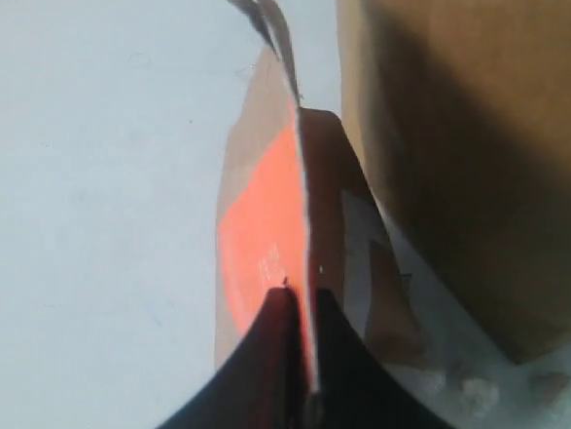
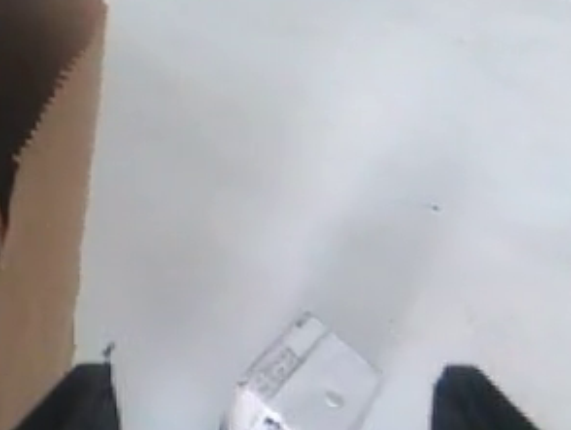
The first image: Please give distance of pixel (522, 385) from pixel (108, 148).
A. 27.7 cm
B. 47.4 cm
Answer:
A.
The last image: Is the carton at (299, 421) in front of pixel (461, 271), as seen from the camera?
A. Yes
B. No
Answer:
A.
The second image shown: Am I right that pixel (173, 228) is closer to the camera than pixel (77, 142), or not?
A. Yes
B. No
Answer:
B.
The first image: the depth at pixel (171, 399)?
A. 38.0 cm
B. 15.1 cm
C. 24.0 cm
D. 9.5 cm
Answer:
C.
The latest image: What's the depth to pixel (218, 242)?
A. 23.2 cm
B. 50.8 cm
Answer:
B.
